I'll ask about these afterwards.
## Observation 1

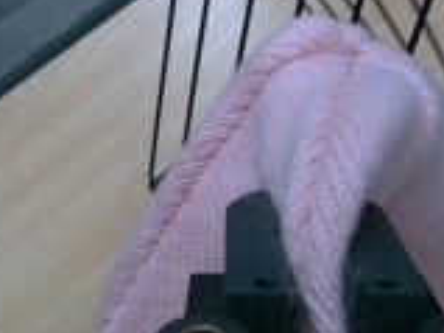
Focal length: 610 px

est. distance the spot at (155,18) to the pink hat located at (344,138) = 47.9 cm
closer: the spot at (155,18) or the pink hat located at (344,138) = the pink hat located at (344,138)
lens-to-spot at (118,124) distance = 47.6 cm
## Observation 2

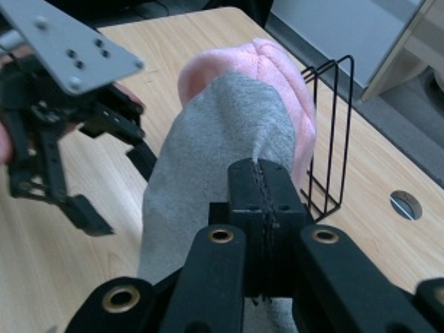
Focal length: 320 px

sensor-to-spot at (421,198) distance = 46.3 cm
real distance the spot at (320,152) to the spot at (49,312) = 39.8 cm
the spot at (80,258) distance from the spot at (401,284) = 37.2 cm
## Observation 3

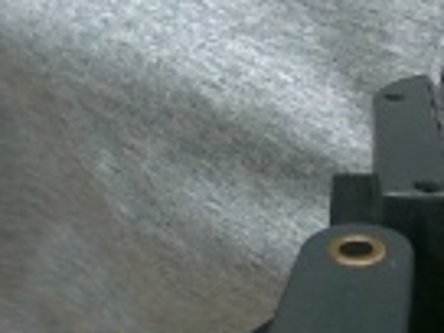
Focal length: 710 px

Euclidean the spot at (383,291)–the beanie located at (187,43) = 10.8 cm
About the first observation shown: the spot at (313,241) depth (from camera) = 8.8 cm
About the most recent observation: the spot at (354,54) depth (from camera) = 14.5 cm
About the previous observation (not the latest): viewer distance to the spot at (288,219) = 7.8 cm
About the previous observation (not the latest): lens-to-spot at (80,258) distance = 33.3 cm
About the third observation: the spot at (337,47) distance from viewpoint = 14.8 cm
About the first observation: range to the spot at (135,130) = 47.0 cm
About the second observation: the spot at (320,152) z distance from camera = 48.3 cm
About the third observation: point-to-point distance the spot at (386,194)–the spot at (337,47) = 7.5 cm
